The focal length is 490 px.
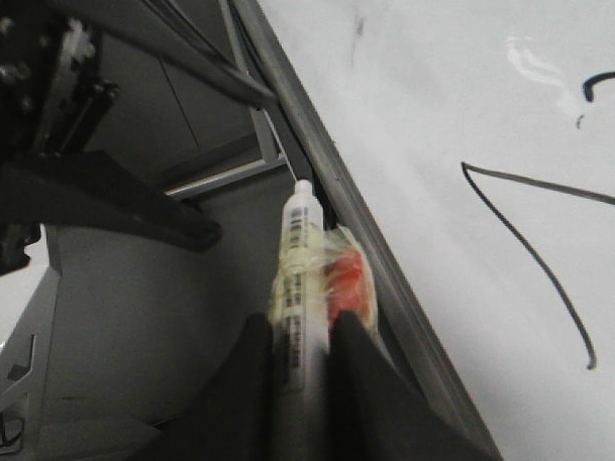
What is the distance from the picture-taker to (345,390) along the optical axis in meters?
0.090

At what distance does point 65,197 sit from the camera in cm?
16.0

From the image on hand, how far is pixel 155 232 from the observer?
163mm

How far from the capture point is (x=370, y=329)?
0.445 feet

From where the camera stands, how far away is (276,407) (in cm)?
9.5

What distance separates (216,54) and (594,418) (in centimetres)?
18.6

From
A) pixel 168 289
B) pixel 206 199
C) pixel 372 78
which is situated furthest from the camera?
pixel 206 199

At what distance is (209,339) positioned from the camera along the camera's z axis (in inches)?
47.64

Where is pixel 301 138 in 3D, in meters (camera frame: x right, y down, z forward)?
(-0.004, -0.061, 0.327)

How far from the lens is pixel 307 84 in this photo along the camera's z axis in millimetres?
335

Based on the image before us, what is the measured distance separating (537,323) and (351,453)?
0.490 feet

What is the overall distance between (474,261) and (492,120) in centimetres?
6.6

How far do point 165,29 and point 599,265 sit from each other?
0.573 ft

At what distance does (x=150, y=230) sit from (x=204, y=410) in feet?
0.321

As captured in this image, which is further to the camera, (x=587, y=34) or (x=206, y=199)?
(x=206, y=199)

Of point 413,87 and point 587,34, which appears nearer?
point 587,34

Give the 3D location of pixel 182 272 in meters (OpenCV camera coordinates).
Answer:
(-0.330, 0.112, 1.309)

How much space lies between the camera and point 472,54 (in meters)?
0.238

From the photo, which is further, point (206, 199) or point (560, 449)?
point (206, 199)

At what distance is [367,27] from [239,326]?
1.010 m

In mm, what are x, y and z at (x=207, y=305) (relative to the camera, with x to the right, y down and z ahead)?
(-253, 189, 1256)

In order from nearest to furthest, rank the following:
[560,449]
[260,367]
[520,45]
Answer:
[260,367], [560,449], [520,45]

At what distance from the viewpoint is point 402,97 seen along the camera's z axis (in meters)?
0.269
